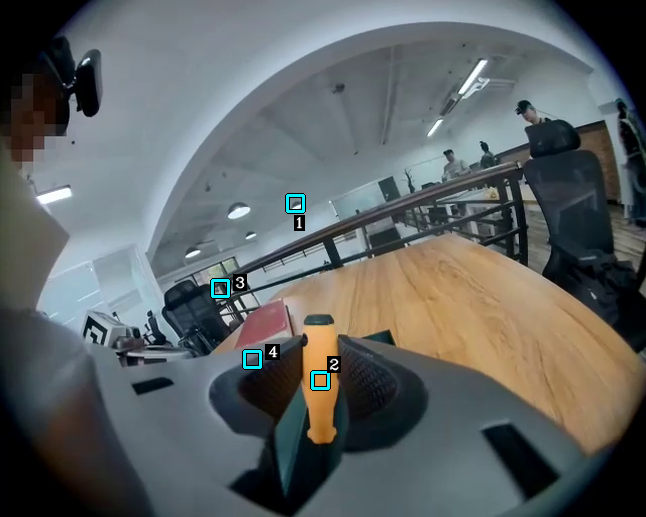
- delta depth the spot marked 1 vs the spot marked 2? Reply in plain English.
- Something like 5313 mm.
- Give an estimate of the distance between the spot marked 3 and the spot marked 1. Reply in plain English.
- They're about 4647 mm apart.
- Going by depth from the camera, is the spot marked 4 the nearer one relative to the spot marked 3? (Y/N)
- Y
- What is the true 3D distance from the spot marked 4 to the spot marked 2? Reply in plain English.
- My estimate is 50 mm.
